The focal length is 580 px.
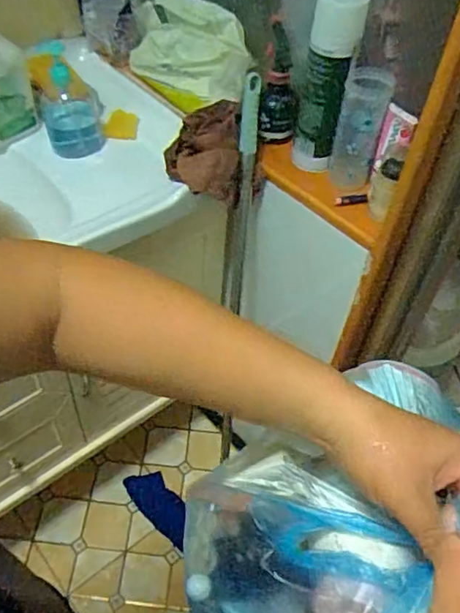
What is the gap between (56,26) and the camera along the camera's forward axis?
1195 millimetres

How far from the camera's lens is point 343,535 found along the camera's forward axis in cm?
35.4

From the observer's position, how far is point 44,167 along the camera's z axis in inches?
39.41

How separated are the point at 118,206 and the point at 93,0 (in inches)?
17.70

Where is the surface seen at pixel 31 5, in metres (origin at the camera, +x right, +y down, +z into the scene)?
(-0.399, -0.604, 1.169)

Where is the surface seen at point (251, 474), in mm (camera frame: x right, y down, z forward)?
(15, 113, 382)

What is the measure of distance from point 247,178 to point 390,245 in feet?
0.789

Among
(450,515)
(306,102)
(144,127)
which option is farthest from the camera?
(144,127)

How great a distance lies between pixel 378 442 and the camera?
306 mm

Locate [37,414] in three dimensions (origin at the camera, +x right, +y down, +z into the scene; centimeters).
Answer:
(-34.0, 19.1, 99.9)

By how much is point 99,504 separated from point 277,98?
0.992 metres

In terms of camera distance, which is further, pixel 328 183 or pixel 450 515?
pixel 328 183

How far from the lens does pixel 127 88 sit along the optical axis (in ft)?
3.497

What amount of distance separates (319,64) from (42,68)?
1.516ft

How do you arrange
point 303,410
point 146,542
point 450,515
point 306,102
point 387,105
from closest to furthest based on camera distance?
point 450,515 → point 303,410 → point 387,105 → point 306,102 → point 146,542

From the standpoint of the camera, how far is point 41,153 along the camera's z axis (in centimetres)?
99.5

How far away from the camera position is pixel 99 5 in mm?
1120

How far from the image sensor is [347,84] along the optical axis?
0.821 m

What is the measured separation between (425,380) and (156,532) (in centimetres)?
103.3

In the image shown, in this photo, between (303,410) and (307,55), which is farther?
(307,55)

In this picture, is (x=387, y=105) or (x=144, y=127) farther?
(x=144, y=127)

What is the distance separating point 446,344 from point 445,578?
122.1 centimetres

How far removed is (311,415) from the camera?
1.046 feet
